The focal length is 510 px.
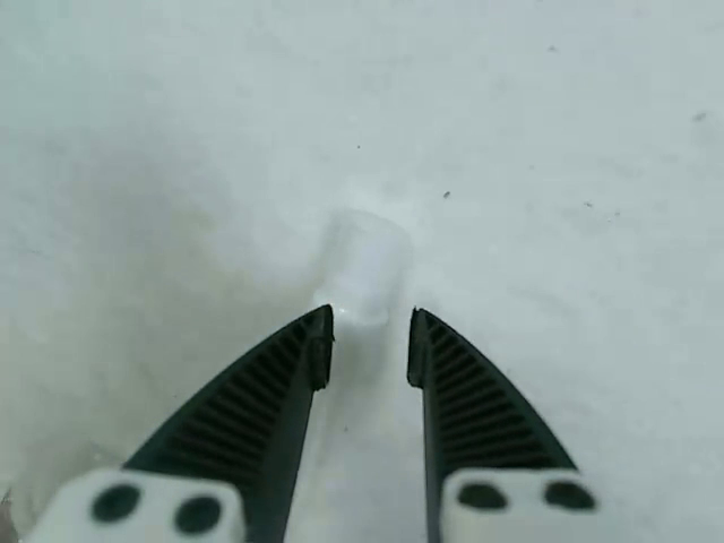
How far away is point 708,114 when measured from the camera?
132 mm

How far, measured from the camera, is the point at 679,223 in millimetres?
140

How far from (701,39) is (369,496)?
0.17m

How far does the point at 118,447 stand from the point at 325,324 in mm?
105

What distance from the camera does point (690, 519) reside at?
0.16 metres

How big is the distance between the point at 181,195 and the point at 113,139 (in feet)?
0.08

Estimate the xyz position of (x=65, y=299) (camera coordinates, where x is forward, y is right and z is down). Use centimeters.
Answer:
(16.9, -10.2, 0.9)

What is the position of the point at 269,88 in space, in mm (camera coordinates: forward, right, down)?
(144, -30, -52)

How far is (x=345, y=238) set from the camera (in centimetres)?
15.2

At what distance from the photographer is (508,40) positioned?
0.13 metres

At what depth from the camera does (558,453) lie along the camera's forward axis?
0.287ft

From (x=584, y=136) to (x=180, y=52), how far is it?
114mm

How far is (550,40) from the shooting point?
0.13 m

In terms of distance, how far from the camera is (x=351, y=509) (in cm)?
17.6

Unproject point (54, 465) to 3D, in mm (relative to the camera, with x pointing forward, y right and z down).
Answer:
(187, -117, 71)

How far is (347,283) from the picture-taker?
15.4 centimetres

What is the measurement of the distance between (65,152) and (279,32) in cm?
7.6

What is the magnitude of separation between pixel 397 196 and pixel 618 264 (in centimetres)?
6.5
